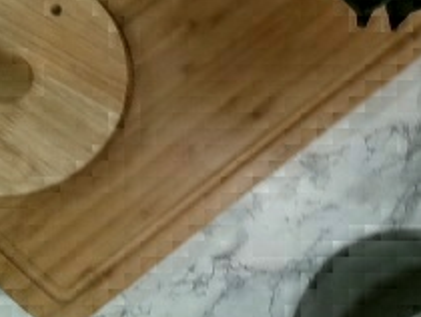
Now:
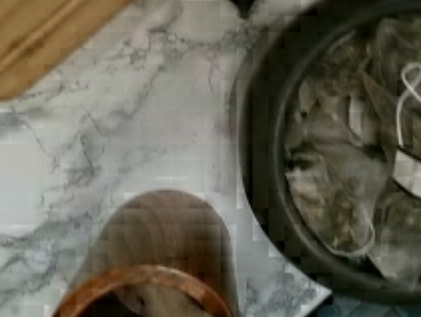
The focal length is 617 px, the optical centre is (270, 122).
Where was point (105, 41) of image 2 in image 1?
[170, 266]
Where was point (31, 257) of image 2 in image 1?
out of view
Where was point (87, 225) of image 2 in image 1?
out of view
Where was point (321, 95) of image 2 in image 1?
out of view
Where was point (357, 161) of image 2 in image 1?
out of view
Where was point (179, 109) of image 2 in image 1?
out of view
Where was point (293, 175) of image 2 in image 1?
out of view
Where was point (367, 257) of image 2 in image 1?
out of view
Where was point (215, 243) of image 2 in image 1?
out of view
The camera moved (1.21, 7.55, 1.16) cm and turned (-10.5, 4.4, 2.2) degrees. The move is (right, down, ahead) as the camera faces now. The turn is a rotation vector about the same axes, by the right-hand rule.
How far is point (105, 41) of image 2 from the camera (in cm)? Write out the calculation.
Match in image 1: (170, 266)
Lens distortion: small
Corrected for the turn = (170, 266) rotated by (10.5, -4.4, -2.2) degrees = (127, 156)
Disparity in y = 156 - 41 = 115 px
Pixels from centre = 156 - 122 = 34 px
Depth = (focal length * move down - pixels from centre * move ahead) / disparity = (617 * 7.55 - 34 * 1.16) / 115 = (4658.35 - 39.44) / 115 = 4618.91 / 115 = 40.2 cm
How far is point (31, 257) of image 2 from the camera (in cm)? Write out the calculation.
Match in image 1: out of view, so can't triangulate
Estimated depth: about 41.5 cm
